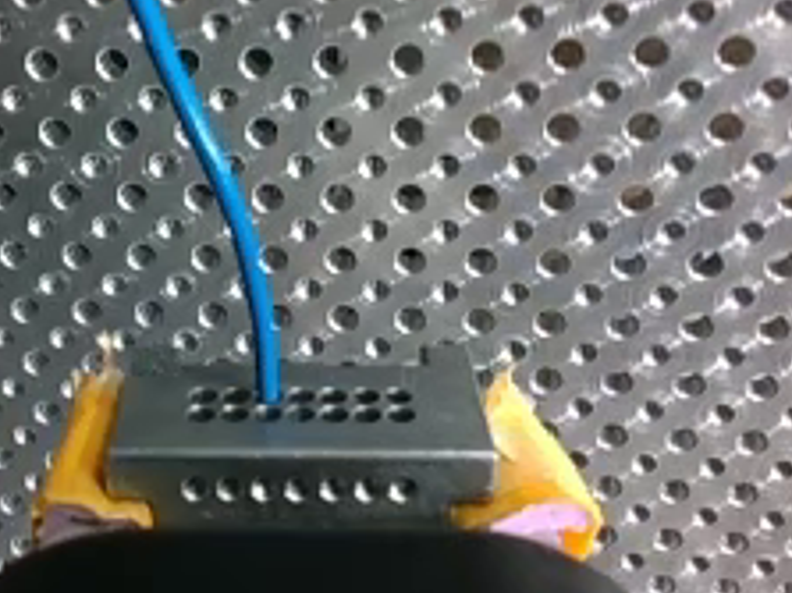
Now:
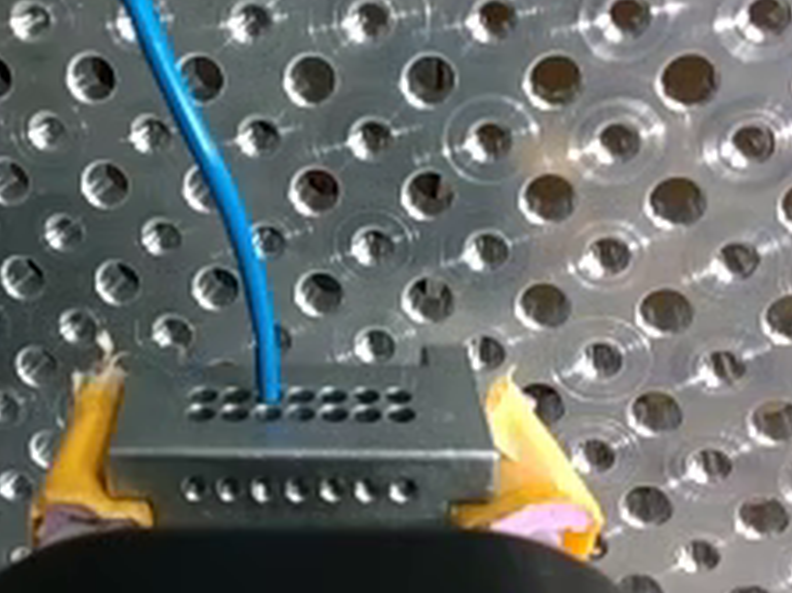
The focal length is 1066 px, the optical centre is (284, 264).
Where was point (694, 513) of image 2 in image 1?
[514, 200]
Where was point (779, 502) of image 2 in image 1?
[568, 187]
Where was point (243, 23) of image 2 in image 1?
out of view
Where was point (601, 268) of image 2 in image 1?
[445, 28]
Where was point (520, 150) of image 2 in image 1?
out of view
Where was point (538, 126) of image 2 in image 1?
out of view
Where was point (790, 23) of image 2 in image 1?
out of view
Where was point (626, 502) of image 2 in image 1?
[471, 198]
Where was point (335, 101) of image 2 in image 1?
out of view
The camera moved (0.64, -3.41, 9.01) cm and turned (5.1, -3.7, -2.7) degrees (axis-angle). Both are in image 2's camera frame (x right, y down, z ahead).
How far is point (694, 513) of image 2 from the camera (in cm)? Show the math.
Same point in image 1: (514, 200)
Lens distortion: small
With the camera's turn undone = (514, 200) rotated by (-5.1, 3.7, 2.7) degrees = (587, 307)
Shift in y = 307 - 513 = -206 px
Pixels from centre = 307 - 264 = 43 px
Depth = (focal length * move down - pixels from centre * move ahead) / shift = (1066 * (-3.41) - 43 * 9.01) / (-206) = (-3635.06 - 387.43) / (-206) = -4022.49 / (-206) = 19.5 cm
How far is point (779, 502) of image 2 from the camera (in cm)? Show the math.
Same point in image 1: (568, 187)
Lens distortion: small
With the camera's turn undone = (568, 187) rotated by (-5.1, 3.7, 2.7) degrees = (644, 297)
Shift in y = 297 - 502 = -205 px
Pixels from centre = 297 - 264 = 33 px
Depth = (focal length * move down - pixels from centre * move ahead) / shift = (1066 * (-3.41) - 33 * 9.01) / (-205) = (-3635.06 - 297.33) / (-205) = -3932.39 / (-205) = 19.2 cm
